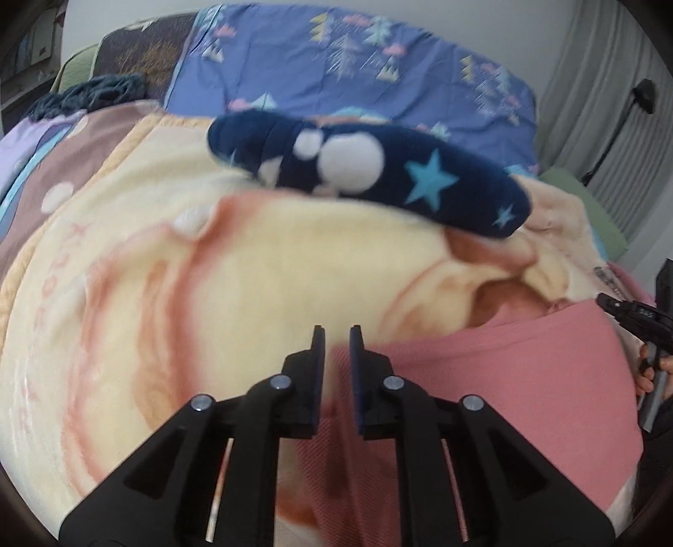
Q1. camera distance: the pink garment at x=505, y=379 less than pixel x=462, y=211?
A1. yes

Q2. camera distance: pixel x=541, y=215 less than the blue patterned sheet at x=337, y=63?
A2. yes

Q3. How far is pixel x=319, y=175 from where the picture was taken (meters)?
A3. Approximately 0.242 meters.

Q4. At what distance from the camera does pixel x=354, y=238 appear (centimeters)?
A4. Approximately 20.5 centimeters.

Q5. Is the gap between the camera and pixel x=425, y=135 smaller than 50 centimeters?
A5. yes

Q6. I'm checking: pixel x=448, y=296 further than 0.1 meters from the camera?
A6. yes

